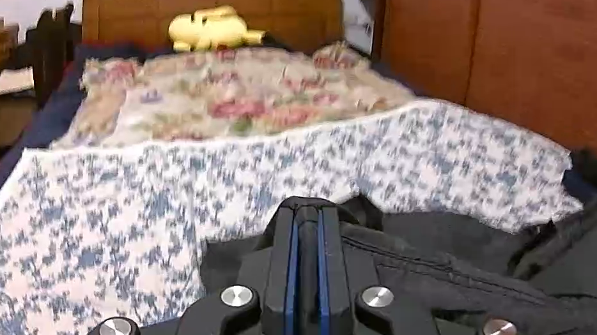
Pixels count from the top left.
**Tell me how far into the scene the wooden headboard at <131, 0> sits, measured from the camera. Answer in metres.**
approx. 1.72 m

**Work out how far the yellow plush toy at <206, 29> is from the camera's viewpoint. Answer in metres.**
approx. 1.74 m

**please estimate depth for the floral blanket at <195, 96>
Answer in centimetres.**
approx. 132 cm

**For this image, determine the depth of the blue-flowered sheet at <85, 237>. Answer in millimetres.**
approx. 558 mm

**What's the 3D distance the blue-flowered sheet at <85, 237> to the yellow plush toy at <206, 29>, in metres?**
approx. 1.34 m

